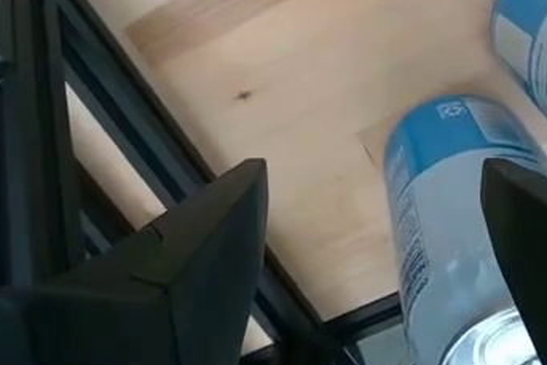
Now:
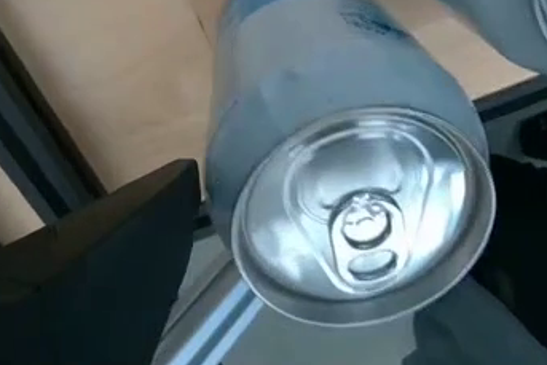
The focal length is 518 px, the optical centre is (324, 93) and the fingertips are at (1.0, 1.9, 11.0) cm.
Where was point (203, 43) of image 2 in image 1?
[371, 169]
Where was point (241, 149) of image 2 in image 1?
[435, 321]
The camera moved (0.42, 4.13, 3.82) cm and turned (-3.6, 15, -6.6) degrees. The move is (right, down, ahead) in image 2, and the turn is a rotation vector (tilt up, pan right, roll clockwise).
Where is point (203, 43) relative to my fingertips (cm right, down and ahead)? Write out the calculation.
Match in image 1: (371, 169)
Lens distortion: small
Without the rotation = (371, 169) rotated by (3.6, -15, 6.6) degrees = (228, 134)
Disparity in y = 134 - 43 = 91 px
Pixels from centre = 134 - 93 = 41 px
Depth = (focal length * move down - pixels from centre * move ahead) / disparity = (518 * 4.13 - 41 * 3.82) / 91 = (2139.34 - 156.62) / 91 = 1982.72 / 91 = 21.8 cm
Right of the camera = (x - centre x) * depth / focal length = (203 - 324) * 21.8 / 518 = -5.1 cm
Down from the camera = (y - centre y) * depth / focal length = (43 - 93) * 21.8 / 518 = -2.1 cm
Offset = (right, down, depth) - fingertips = (-5.1, -2.1, 21.8) - (1.0, 1.9, 11.0) = (-6.1, -4.0, 10.8) cm
Between the fingers? no
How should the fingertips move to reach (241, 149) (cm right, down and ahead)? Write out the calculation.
Match in image 1: (435, 321)
Lens distortion: small
Without the rotation = (435, 321) rotated by (3.6, -15, 6.6) degrees = (273, 283)
Disparity in y = 283 - 149 = 134 px
Pixels from centre = 283 - 93 = 190 px
Depth = (focal length * move down - pixels from centre * move ahead) / disparity = (518 * 4.13 - 190 * 3.82) / 134 = (2139.34 - 725.8) / 134 = 1413.54 / 134 = 10.5 cm
Right of the camera = (x - centre x) * depth / focal length = (241 - 324) * 10.5 / 518 = -1.7 cm
Down from the camera = (y - centre y) * depth / focal length = (149 - 93) * 10.5 / 518 = 1.1 cm
Offset = (right, down, depth) - fingertips = (-1.7, 1.1, 10.5) - (1.0, 1.9, 11.0) = (-2.7, -0.8, -0.5) cm
Between the fingers? maybe
